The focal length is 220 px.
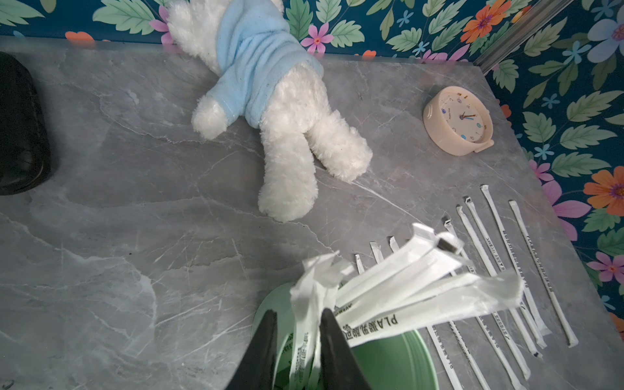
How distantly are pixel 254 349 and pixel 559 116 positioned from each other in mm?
739

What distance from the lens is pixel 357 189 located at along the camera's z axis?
1.131 ft

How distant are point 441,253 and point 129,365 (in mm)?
292

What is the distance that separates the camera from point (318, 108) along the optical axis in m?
0.27

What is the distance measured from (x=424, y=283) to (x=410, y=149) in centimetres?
34.9

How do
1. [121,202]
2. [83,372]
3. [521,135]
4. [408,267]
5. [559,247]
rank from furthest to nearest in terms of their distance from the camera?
1. [521,135]
2. [559,247]
3. [121,202]
4. [83,372]
5. [408,267]

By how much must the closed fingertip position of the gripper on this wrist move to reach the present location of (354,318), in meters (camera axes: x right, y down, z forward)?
(0.031, 0.016, 0.031)

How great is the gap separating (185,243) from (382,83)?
17.46 inches

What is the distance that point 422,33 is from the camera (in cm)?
44.5

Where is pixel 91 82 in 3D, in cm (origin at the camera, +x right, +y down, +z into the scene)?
(-28.3, -14.5, 29.3)

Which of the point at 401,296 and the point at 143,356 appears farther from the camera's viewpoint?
the point at 143,356

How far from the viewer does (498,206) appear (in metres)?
0.41

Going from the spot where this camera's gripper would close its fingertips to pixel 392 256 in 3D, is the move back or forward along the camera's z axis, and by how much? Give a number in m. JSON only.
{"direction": "forward", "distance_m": 0.019}

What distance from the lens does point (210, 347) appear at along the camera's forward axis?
23.5 cm

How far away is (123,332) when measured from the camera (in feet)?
0.73

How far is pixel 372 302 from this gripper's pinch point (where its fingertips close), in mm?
47

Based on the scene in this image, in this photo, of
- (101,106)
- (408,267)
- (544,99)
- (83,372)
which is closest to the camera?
(408,267)

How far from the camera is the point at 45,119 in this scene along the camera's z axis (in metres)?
0.27

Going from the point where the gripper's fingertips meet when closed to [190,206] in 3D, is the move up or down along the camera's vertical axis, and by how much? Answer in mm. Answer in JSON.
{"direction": "up", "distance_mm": 38}

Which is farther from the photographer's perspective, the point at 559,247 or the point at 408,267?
the point at 559,247

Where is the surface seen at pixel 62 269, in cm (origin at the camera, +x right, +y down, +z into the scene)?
(-24.7, 7.1, 22.5)

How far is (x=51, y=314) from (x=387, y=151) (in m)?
0.47

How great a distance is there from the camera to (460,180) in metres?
0.41

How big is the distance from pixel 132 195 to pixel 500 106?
821 mm

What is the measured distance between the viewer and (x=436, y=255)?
0.10 metres

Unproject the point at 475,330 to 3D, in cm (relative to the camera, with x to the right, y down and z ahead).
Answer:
(25.7, 18.5, 31.9)

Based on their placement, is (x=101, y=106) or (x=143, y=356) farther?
(x=101, y=106)
